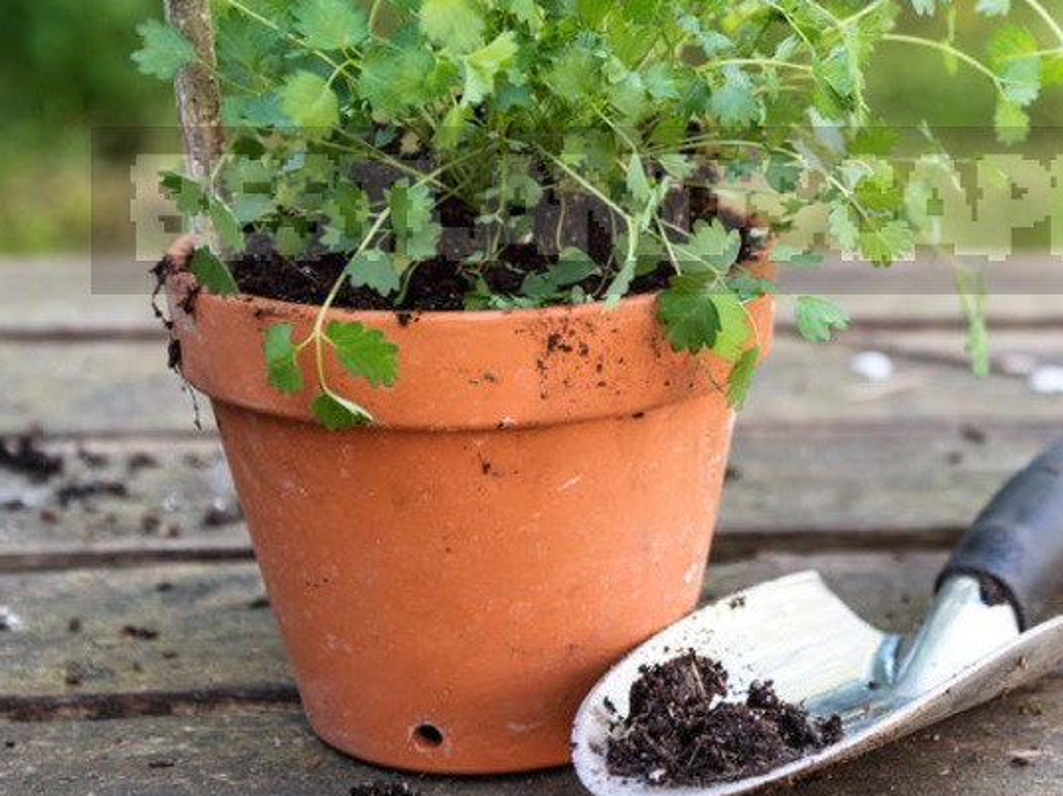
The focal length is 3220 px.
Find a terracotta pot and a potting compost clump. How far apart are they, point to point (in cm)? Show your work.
Terracotta pot: pixel (469, 514), depth: about 79.8 cm
Potting compost clump: pixel (708, 727), depth: about 78.1 cm
Offset in the image plane: about 7.8 cm
Depth offset = 79.8 - 78.1 = 1.7 cm
Distance = sqrt(offset in the image plane^2 + depth offset^2) = sqrt(7.8^2 + 1.7^2) = 8.0 cm
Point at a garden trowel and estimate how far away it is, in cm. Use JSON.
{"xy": [951, 631], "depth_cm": 85.0}
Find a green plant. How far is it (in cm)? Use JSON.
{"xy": [558, 38], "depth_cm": 78.7}
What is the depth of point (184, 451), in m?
1.022
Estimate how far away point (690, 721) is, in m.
0.784
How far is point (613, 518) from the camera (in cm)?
81.5
